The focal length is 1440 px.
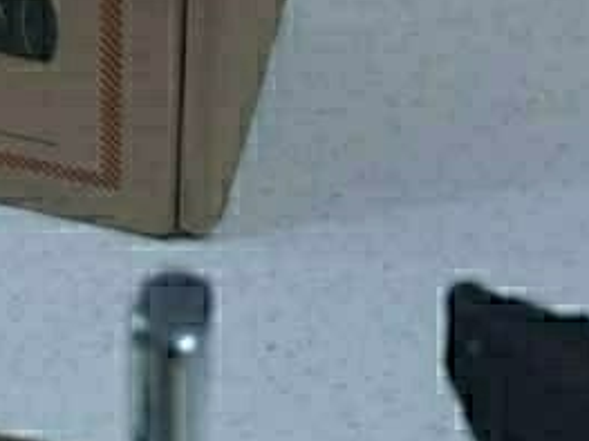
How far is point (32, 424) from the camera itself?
0.427 meters

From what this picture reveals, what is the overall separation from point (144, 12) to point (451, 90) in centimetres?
16.4

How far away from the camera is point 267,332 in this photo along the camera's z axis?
455 mm

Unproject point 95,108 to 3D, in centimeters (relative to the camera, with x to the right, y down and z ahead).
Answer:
(-6.1, -3.4, 43.8)

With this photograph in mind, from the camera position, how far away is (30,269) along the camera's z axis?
46.5 centimetres

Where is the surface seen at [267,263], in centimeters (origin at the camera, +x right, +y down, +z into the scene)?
(-0.9, 1.4, 47.4)

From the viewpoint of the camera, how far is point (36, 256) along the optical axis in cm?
46.9

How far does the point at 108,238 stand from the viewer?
47.7cm

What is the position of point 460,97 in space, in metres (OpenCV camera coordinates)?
(0.061, -0.046, 0.534)

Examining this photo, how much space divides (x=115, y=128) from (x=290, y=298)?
0.260ft

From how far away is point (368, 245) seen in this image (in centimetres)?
48.3

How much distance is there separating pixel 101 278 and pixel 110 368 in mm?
36

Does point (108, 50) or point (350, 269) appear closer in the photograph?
point (108, 50)

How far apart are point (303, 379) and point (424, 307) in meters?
0.050

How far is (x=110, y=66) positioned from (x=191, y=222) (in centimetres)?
6.9

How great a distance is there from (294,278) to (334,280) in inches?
0.52

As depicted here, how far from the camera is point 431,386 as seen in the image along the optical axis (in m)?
0.447

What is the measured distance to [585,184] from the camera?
50.9 cm

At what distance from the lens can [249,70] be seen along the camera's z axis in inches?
19.10
